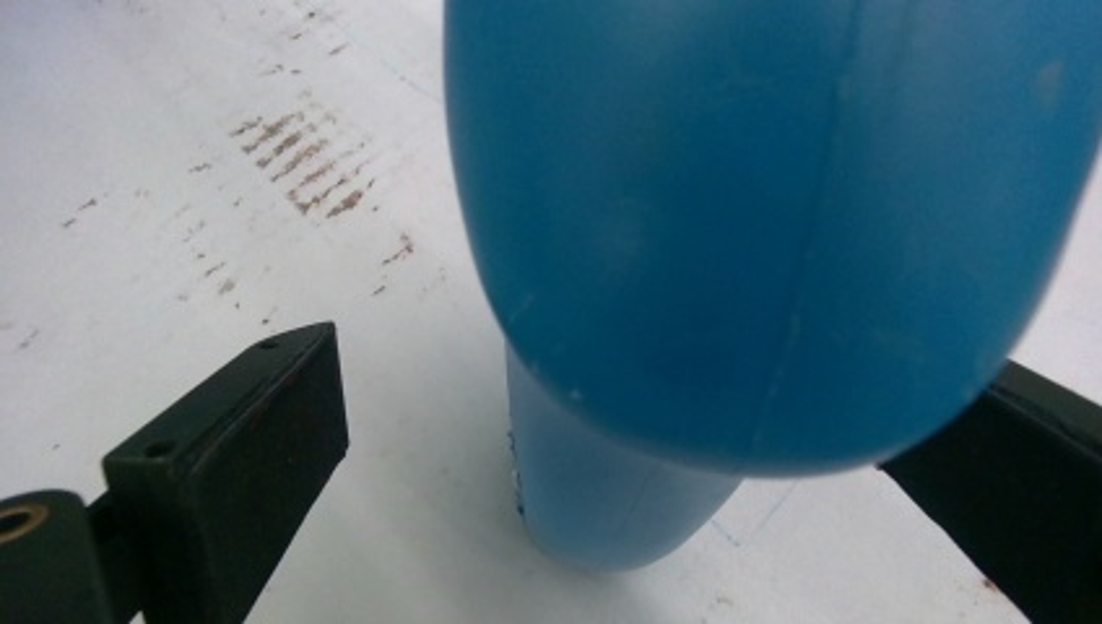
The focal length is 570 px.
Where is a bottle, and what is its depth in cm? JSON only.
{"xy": [765, 222], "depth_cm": 3.3}
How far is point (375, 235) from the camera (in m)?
0.220
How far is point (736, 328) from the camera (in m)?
0.035
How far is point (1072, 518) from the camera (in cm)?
6.1
